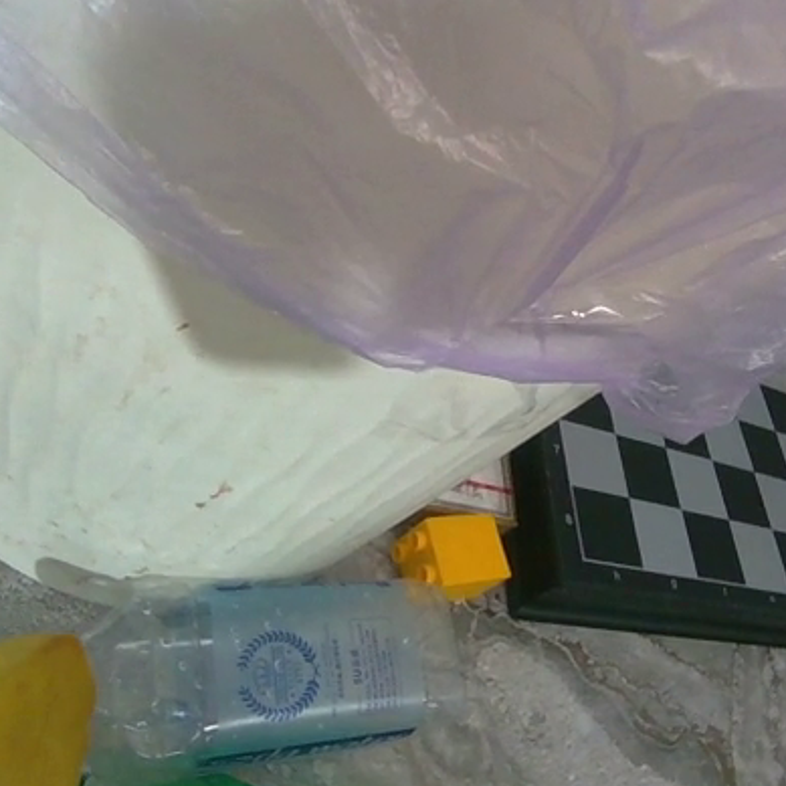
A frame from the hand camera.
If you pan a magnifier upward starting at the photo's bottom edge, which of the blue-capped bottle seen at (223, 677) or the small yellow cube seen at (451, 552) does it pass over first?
the blue-capped bottle
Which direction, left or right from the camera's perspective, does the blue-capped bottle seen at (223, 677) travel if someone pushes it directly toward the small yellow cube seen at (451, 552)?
right
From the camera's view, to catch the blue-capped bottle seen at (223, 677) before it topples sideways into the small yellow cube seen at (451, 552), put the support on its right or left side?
right
